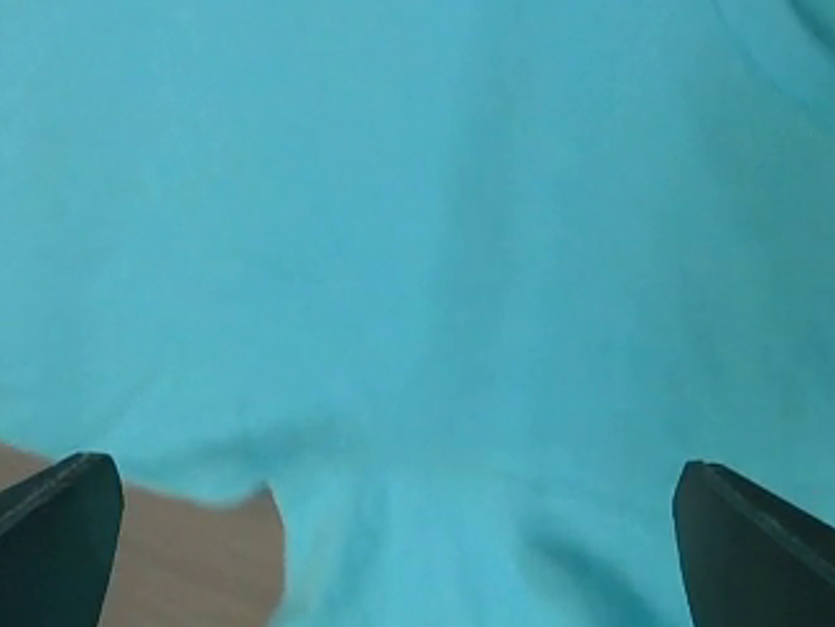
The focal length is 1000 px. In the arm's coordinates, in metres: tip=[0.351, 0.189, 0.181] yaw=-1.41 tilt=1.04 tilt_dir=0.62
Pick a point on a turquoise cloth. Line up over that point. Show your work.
Turquoise cloth: pixel (436, 144)
Spot straight below the gripper: (749, 432)
Offset right in the image ≈ -0.103 m
Offset up in the image ≈ 0.092 m
Image right, in the arm's axes = (cos(yaw), sin(yaw)) = (cos(-1.41), sin(-1.41)) = (0.160, -0.987)
Image up, in the arm's axes = (-sin(yaw), cos(yaw)) = (0.987, 0.160)
Move = offset right * image right + offset up * image up = -0.103 * (0.160, -0.987) + 0.092 * (0.987, 0.160) = (0.074, 0.116) m
New position = tip + move = (0.351, 0.189) + (0.074, 0.116) = (0.425, 0.305) m
Length of the move = sqrt(0.074^2 + 0.116^2) = 0.138 m
Already lined up (within 0.02 m)? 0.138 >= 0.02, so no
